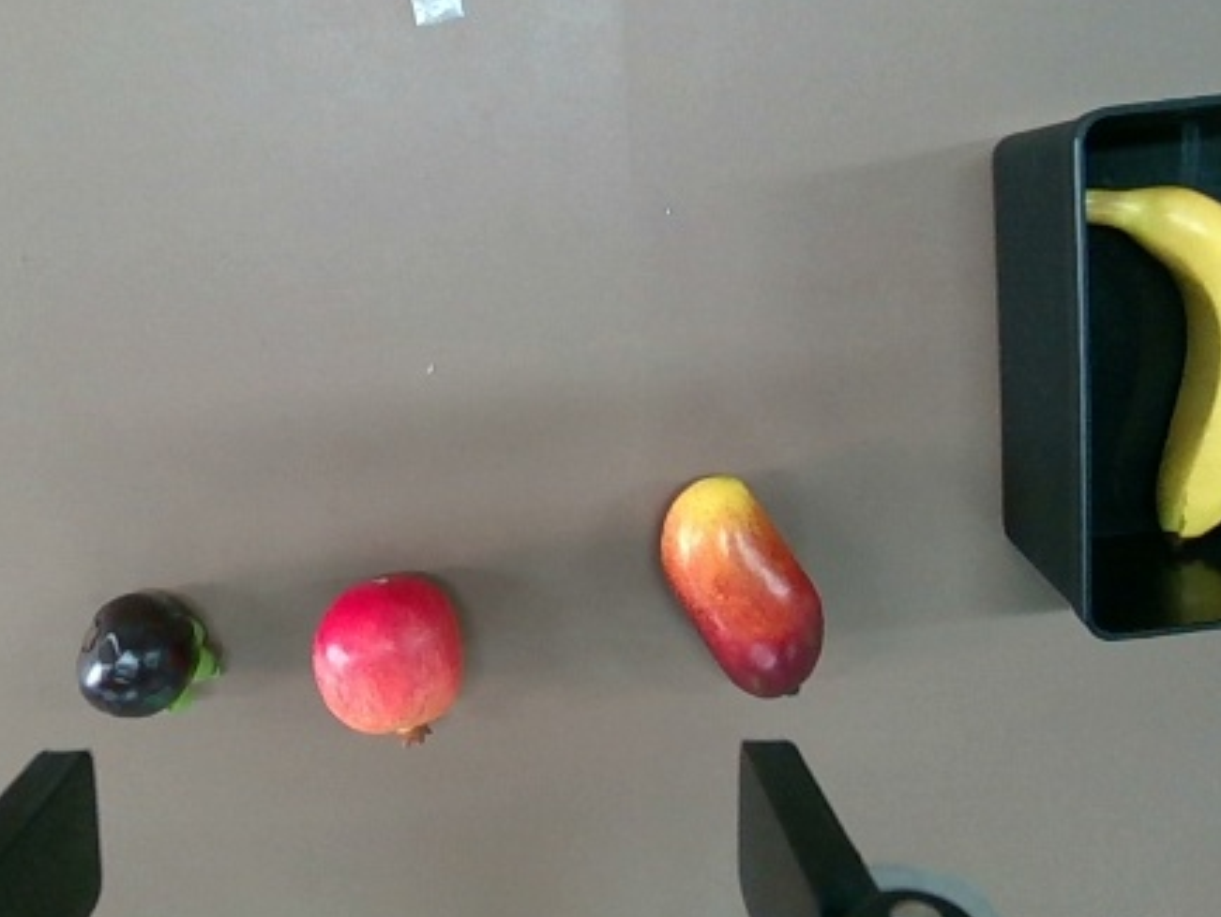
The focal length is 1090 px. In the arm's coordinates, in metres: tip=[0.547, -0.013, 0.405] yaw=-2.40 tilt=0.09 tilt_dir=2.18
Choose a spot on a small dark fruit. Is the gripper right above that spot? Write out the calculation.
Small dark fruit: at (142, 656)
Spot straight below the gripper: (482, 335)
Offset right in the picture: about -0.172 m
Offset up in the picture: about -0.151 m
Picture right, in the arm's axes = (cos(yaw), sin(yaw)) = (cos(-2.40), sin(-2.40)) = (-0.737, -0.675)
Picture up, in the arm's axes = (-sin(yaw), cos(yaw)) = (0.675, -0.737)
Move = offset right * picture right + offset up * picture up = -0.172 * (-0.737, -0.675) + (-0.151) * (0.675, -0.737) = (0.025, 0.227) m
Goal = tip + move = (0.547, -0.013) + (0.025, 0.227) = (0.572, 0.214) m
Distance to move = sqrt(0.025^2 + 0.227^2) = 0.228 m
Lined up (within 0.02 m)? 0.228 >= 0.02, so no
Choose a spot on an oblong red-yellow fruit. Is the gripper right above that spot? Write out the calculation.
Oblong red-yellow fruit: at (738, 583)
Spot straight below the gripper: (482, 335)
Offset right in the picture: about 0.126 m
Offset up in the picture: about -0.120 m
Picture right, in the arm's axes = (cos(yaw), sin(yaw)) = (cos(-2.40), sin(-2.40)) = (-0.737, -0.675)
Picture up, in the arm's axes = (-sin(yaw), cos(yaw)) = (0.675, -0.737)
Move = offset right * picture right + offset up * picture up = 0.126 * (-0.737, -0.675) + (-0.120) * (0.675, -0.737) = (-0.174, 0.003) m
Goal = tip + move = (0.547, -0.013) + (-0.174, 0.003) = (0.373, -0.010) m
Distance to move = sqrt((-0.174)^2 + 0.003^2) = 0.174 m
Lined up (within 0.02 m)? 0.174 >= 0.02, so no
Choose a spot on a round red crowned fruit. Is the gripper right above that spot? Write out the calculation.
Round red crowned fruit: at (392, 656)
Spot straight below the gripper: (482, 335)
Offset right in the picture: about -0.046 m
Offset up in the picture: about -0.148 m
Picture right, in the arm's axes = (cos(yaw), sin(yaw)) = (cos(-2.40), sin(-2.40)) = (-0.737, -0.675)
Picture up, in the arm's axes = (-sin(yaw), cos(yaw)) = (0.675, -0.737)
Move = offset right * picture right + offset up * picture up = -0.046 * (-0.737, -0.675) + (-0.148) * (0.675, -0.737) = (-0.066, 0.140) m
Goal = tip + move = (0.547, -0.013) + (-0.066, 0.140) = (0.481, 0.127) m
Distance to move = sqrt((-0.066)^2 + 0.140^2) = 0.155 m
Lined up (within 0.02 m)? 0.155 >= 0.02, so no
